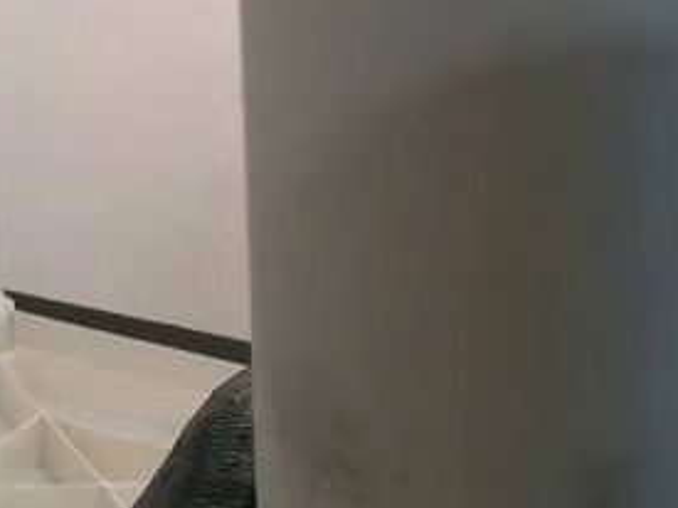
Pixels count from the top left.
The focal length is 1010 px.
Operator: Estimate the camera's range to pixel [553, 183]. Use cm. Digits only.
Robot: 5.5
Operator: I want to know how far pixel [410, 420] is from the camera. Use cm. Digits only.
Robot: 6.1
Operator: Say the depth of pixel [602, 257]. Use cm. Digits only.
Robot: 5.5
Operator: the depth at pixel [568, 351]? Use cm. Digits only.
Robot: 5.7
Operator: Distance from camera to pixel [356, 430]: does it exceed 10 centimetres? Write 1 for yes and 0 for no.
Robot: 0
Operator: Distance of pixel [462, 40] from the lens? Use cm. Digits only.
Robot: 5.5
Operator: If you stretched a string from pixel [348, 60] straight to pixel [356, 430], how long would it be? Use cm. Digits only.
Robot: 2.3
